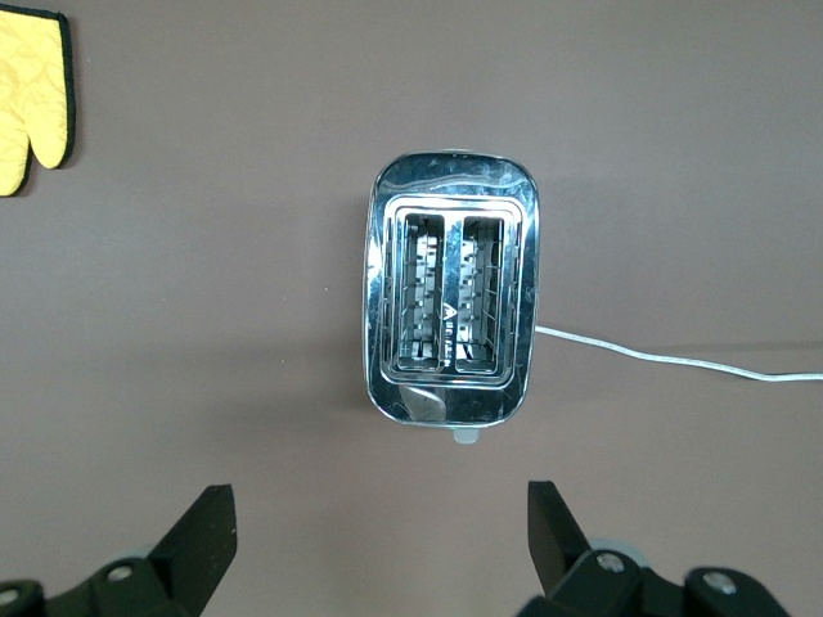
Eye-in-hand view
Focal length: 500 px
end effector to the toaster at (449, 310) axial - 28.4cm
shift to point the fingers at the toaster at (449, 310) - right by 4.4cm, up by 2.7cm
